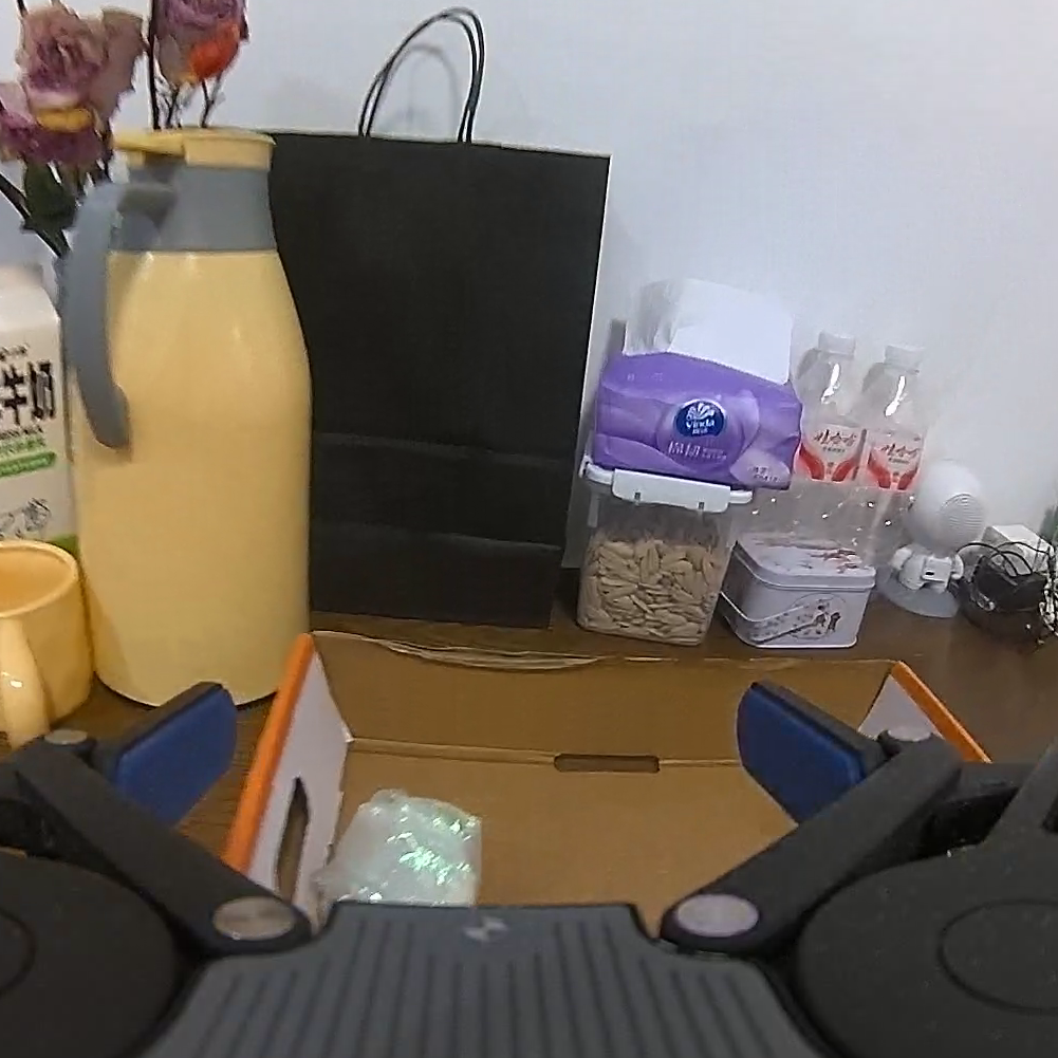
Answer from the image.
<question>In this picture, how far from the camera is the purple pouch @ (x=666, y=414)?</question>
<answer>The purple pouch @ (x=666, y=414) has a depth from the camera of 49.7cm.</answer>
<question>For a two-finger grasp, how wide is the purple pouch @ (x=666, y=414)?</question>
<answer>The width across the purple pouch @ (x=666, y=414) works out to 7.9cm.</answer>
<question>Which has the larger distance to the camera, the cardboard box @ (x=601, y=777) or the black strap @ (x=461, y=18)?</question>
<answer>Out of the cardboard box @ (x=601, y=777) and the black strap @ (x=461, y=18), the one further from the camera is the black strap.</answer>
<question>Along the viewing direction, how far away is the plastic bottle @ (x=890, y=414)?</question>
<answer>Looking through the camera, the plastic bottle @ (x=890, y=414) is about 61.0cm away.</answer>
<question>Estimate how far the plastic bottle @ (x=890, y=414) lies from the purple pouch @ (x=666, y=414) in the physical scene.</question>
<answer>As the crow flies, the purple pouch @ (x=666, y=414) to the plastic bottle @ (x=890, y=414) is 25.6cm.</answer>
